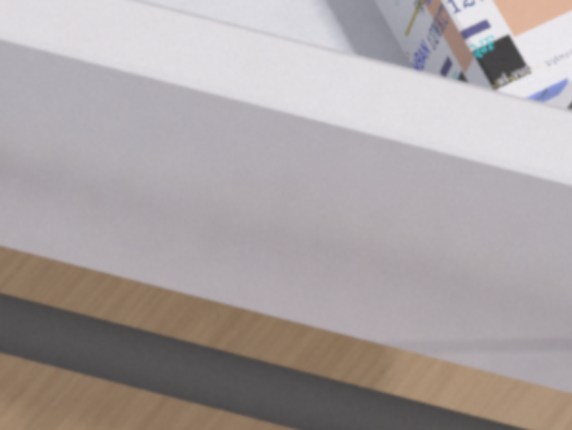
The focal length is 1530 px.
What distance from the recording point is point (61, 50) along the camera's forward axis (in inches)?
9.10

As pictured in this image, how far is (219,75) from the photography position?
232 mm

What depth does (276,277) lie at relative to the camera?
31.9 cm

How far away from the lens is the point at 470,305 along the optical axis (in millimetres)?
305

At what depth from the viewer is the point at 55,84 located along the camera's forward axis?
0.244 m

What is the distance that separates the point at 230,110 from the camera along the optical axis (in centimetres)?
23.7
